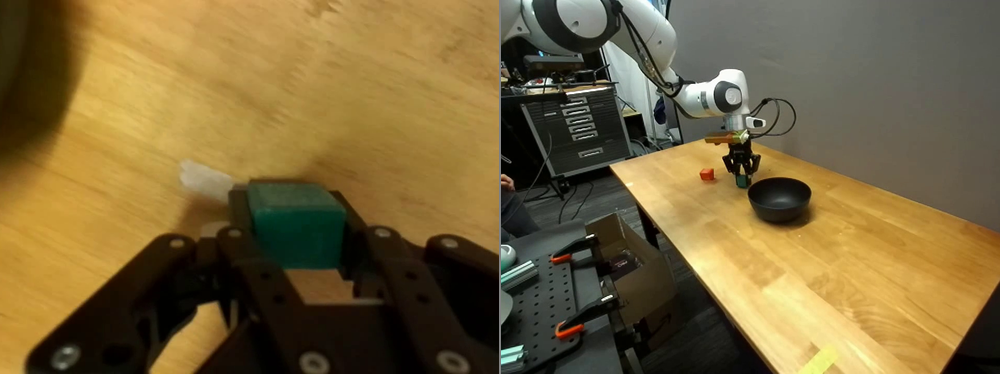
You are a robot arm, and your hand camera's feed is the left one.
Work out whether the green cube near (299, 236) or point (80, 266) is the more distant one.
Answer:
point (80, 266)
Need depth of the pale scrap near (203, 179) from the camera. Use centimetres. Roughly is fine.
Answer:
roughly 18 cm
